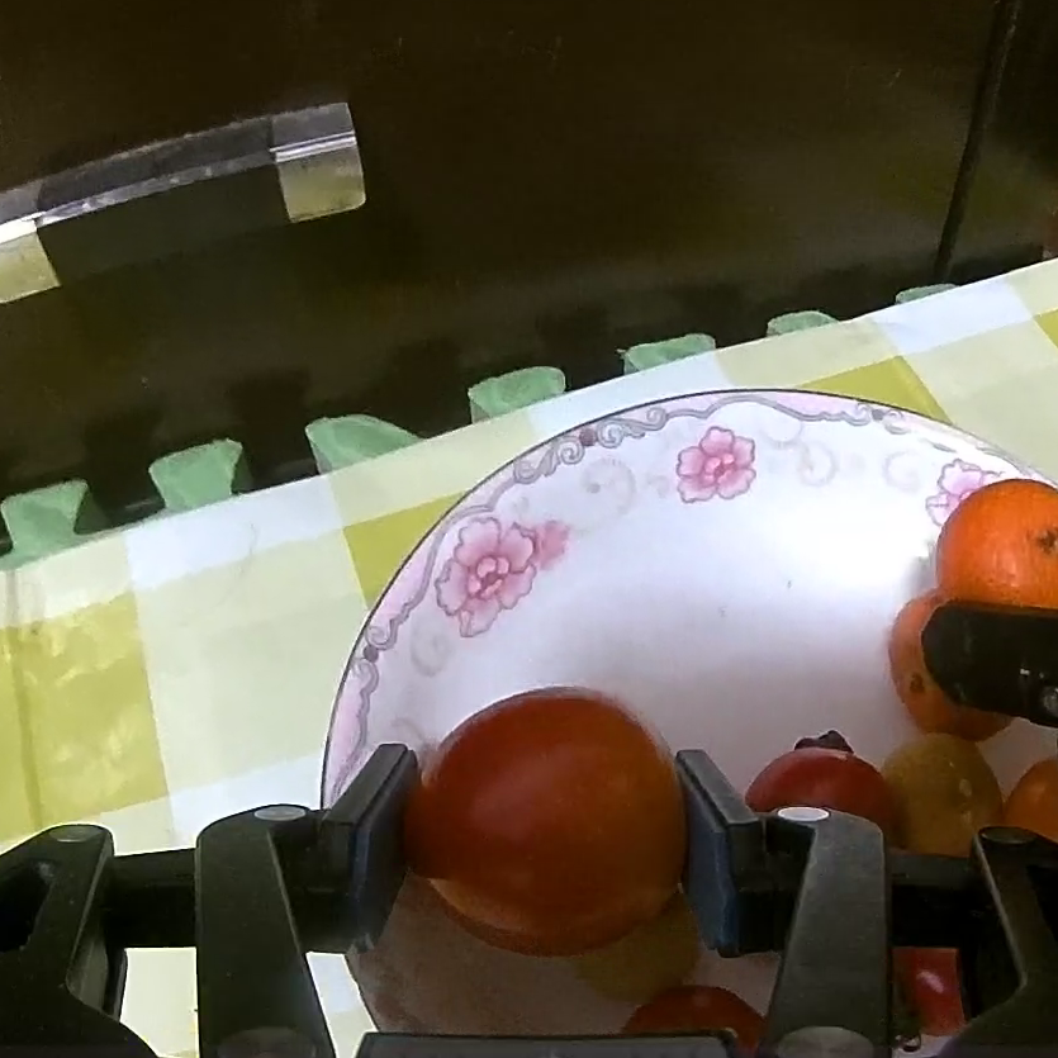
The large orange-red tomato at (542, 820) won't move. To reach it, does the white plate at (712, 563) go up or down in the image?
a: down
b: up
a
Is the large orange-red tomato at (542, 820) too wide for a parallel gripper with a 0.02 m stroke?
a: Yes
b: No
a
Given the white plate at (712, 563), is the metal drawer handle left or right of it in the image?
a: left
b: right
a
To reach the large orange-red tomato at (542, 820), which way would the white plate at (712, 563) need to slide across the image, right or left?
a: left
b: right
a
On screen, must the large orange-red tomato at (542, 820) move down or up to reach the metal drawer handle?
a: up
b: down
a
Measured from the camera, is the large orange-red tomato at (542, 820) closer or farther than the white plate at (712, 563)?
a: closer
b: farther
a
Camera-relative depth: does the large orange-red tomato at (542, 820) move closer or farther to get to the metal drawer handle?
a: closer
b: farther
b
